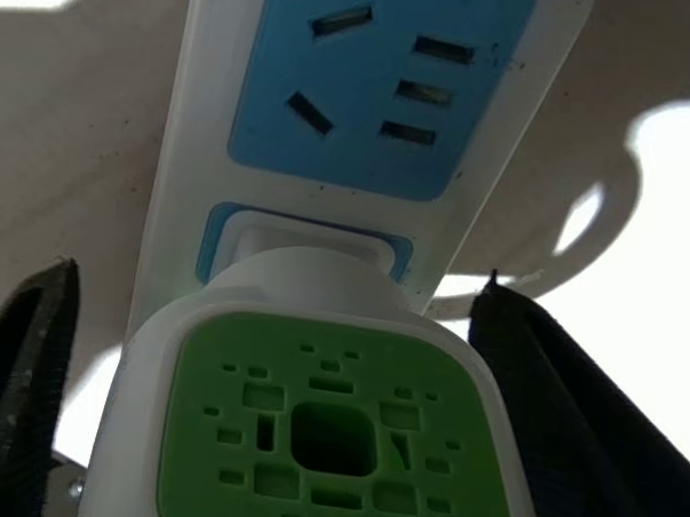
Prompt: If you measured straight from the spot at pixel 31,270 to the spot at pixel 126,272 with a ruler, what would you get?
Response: Around 0.8 inches, point to point.

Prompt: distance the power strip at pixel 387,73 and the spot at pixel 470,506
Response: My estimate is 2.3 inches.

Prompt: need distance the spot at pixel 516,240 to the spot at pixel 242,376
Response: 3.8 inches or so.

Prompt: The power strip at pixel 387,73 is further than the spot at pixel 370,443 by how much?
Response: The power strip at pixel 387,73 is farther by 1.0 inches.

